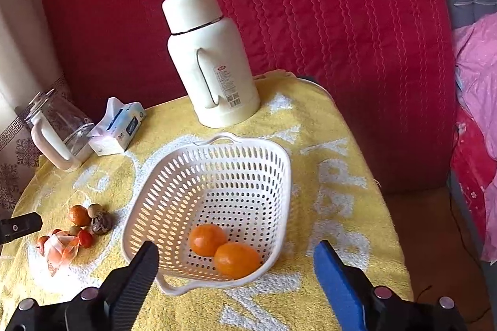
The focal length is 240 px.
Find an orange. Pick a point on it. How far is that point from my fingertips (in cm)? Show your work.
Where the fingertips would meet: at (235, 248), depth: about 12.9 cm
Orange: at (204, 240), depth: about 24.7 cm
Forward = object depth - fingertip depth = 24.7 - 12.9 = 11.8 cm
Right of the fingertips: about -3.1 cm
Down from the fingertips: about 2.5 cm
Distance = sqrt(forward^2 + right^2 + down^2) = sqrt(11.8^2 + (-3.1)^2 + 2.5^2) = 12.5 cm
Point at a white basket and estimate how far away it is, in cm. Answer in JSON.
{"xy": [235, 185], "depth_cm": 30.8}
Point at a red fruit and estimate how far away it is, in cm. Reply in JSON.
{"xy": [86, 240], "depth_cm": 32.2}
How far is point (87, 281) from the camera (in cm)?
28.7
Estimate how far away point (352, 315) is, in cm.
6.9
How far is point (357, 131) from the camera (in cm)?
85.7
